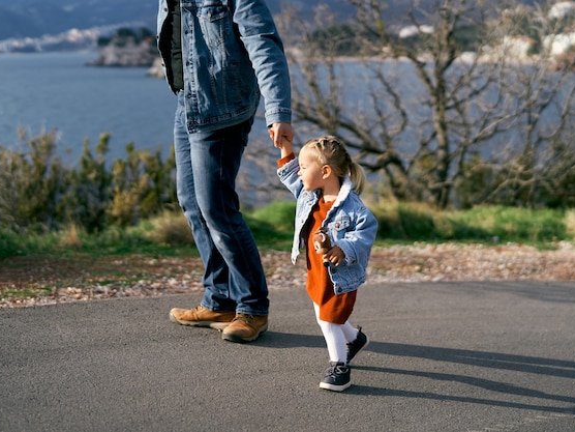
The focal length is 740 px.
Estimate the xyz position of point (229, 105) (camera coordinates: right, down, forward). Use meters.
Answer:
(-0.32, -0.60, 4.05)

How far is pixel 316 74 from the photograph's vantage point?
1660 centimetres

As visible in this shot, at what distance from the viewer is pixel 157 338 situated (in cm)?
428

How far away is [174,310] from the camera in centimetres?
459

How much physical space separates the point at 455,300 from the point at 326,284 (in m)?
2.23

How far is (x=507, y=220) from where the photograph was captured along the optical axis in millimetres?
10463

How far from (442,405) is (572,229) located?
23.2ft

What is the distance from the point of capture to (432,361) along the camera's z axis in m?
4.24

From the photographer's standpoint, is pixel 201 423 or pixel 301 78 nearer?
pixel 201 423

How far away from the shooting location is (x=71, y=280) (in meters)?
5.50

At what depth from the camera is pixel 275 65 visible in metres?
3.80

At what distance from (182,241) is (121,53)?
5963cm

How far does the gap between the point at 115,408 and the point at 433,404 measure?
1516 millimetres

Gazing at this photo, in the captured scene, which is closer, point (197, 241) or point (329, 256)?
point (329, 256)

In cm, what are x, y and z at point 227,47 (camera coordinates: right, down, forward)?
(-33, -91, 401)

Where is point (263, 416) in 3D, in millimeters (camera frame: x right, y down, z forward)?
(-110, 905, 3361)

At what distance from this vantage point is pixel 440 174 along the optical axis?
17364 millimetres

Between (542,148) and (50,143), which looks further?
(542,148)

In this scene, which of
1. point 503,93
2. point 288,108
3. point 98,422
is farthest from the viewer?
point 503,93

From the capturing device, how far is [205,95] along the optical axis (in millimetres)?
4033

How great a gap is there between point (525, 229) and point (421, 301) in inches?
198

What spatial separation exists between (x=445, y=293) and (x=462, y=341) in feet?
3.89

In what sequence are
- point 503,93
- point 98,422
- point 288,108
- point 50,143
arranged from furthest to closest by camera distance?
point 503,93, point 50,143, point 288,108, point 98,422
